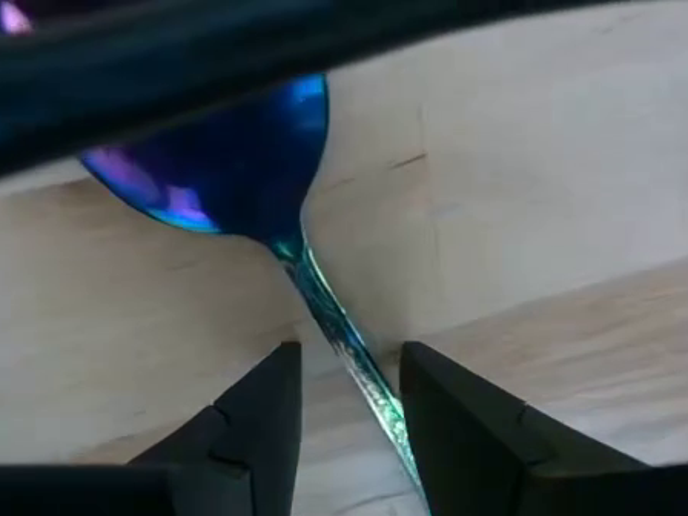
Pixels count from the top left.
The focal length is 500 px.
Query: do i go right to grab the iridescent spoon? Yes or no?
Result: No
